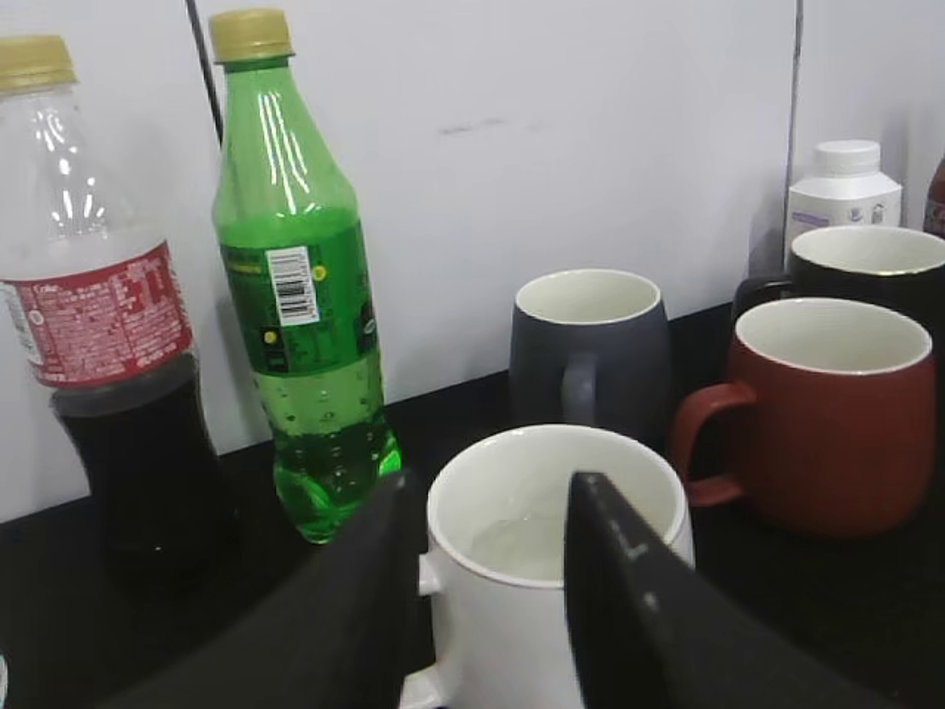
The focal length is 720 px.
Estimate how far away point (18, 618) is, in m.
0.330
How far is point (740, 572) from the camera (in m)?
0.309
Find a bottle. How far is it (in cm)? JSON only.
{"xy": [287, 222], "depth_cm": 29.3}
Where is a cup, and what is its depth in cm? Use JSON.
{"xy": [824, 399], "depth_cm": 29.7}
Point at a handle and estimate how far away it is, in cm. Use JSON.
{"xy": [713, 399], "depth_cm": 32.0}
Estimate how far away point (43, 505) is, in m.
0.405
